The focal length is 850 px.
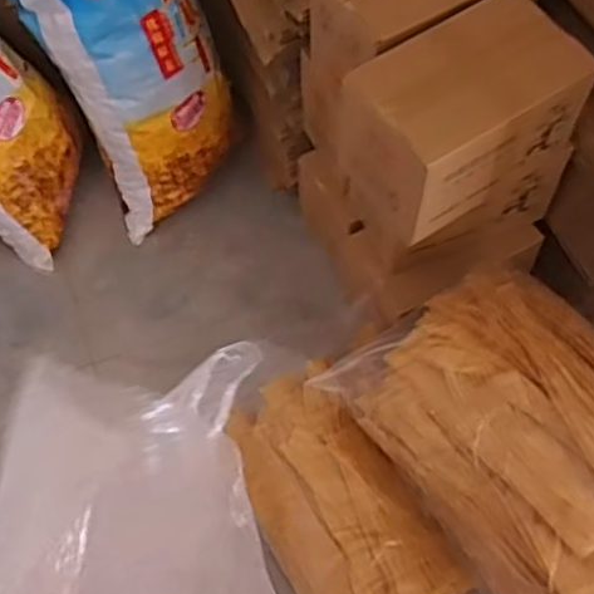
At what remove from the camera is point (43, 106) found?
4.920 ft

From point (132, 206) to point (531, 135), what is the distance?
2.558ft

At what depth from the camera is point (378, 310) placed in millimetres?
1401

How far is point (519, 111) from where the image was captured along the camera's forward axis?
104.1 cm

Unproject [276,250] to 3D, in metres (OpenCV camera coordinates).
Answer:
(-0.041, -0.094, 1.718)

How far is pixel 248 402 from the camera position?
1302 mm

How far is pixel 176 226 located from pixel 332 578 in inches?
28.03

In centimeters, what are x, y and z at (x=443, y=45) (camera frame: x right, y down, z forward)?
(18.0, -30.9, 105.3)

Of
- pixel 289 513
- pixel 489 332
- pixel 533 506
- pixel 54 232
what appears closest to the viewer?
pixel 533 506

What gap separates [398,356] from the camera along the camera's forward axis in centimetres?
118.0

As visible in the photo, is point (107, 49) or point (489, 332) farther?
point (107, 49)

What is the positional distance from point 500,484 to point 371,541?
0.32 m

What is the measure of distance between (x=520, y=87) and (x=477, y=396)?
0.39 m

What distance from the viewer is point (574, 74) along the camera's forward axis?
3.540 ft

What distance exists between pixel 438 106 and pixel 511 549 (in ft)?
1.79

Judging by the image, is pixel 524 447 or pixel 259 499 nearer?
pixel 524 447

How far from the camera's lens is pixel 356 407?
1.29 metres

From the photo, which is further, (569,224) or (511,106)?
(569,224)

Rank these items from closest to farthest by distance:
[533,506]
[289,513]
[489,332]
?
[533,506] → [489,332] → [289,513]

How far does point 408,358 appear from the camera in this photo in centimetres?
116.1

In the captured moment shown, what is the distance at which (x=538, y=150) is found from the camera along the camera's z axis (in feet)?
3.87

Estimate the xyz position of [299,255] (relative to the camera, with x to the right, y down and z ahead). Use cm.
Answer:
(0.5, -8.3, 170.4)

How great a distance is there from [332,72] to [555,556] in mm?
720
